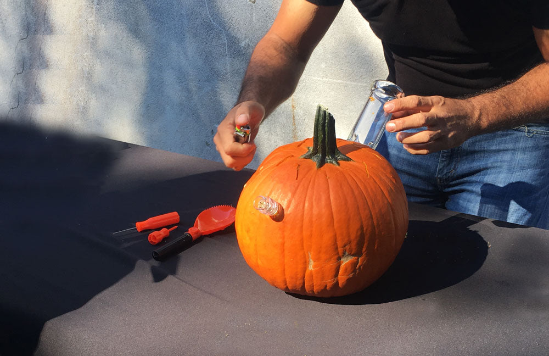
In camera coordinates, the spot at (386, 23) has a depth of 1.44 metres.
The distance between the lens and the clear glass tube near (375, 114) is 1.28 metres.
The pumpkin near (322, 216) is at a depth of 1.03 metres.
In this photo, of the spot at (502, 40) and the spot at (31, 157), the one closer to the camera is the spot at (502, 40).
The distance of the clear glass tube near (375, 114) from the red plastic scraper near (200, 228) is about 0.39 metres.
